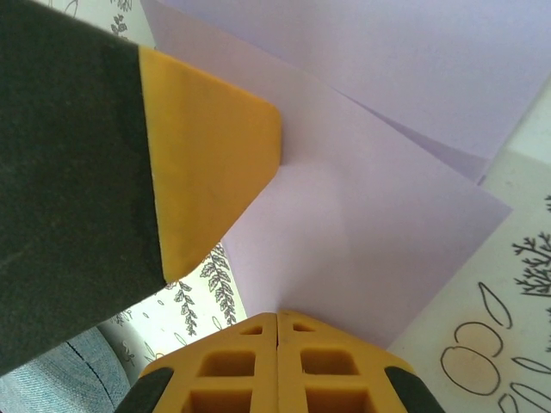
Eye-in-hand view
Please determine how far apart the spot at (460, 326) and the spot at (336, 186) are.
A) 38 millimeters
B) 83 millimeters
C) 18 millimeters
A
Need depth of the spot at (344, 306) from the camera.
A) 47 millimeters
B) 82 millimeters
B
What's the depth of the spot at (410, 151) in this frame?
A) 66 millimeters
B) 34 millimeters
A
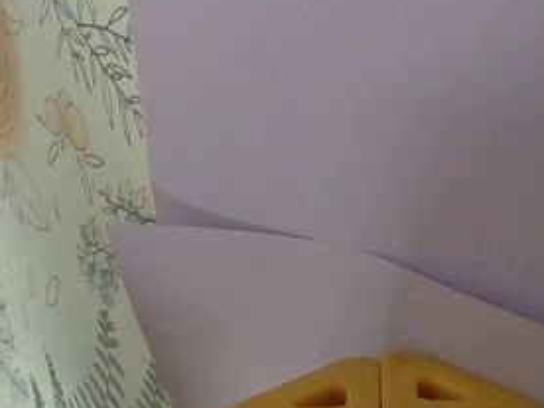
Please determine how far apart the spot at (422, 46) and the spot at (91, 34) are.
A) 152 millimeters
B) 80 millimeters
B
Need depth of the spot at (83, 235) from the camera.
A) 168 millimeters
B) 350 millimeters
A
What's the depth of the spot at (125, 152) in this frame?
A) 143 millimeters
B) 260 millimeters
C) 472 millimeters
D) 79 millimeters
A
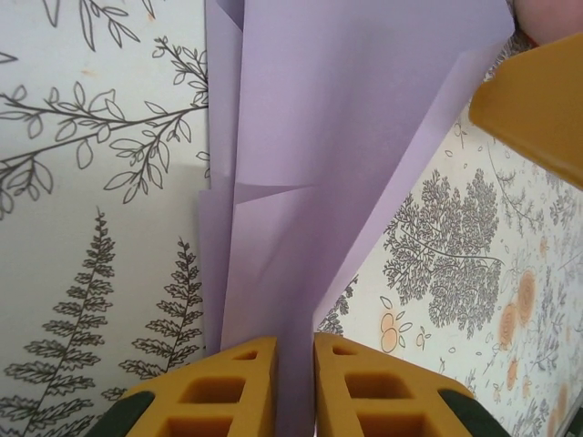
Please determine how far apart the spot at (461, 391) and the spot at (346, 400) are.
21 millimeters
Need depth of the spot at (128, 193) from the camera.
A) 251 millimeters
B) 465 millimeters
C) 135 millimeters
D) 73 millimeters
D
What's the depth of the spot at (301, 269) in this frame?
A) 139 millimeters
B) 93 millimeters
B
